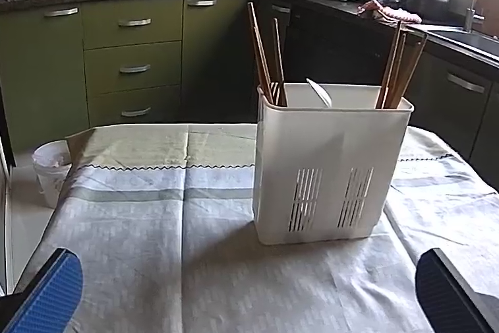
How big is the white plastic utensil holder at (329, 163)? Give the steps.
Real span ≈ 16.3 cm
Edges: (328, 239), (336, 84)
Apparent span = √((336 - 328)² + (239 - 84)²) = 155 px
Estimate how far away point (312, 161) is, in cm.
37.0
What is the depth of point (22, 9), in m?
1.446
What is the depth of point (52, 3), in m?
1.509
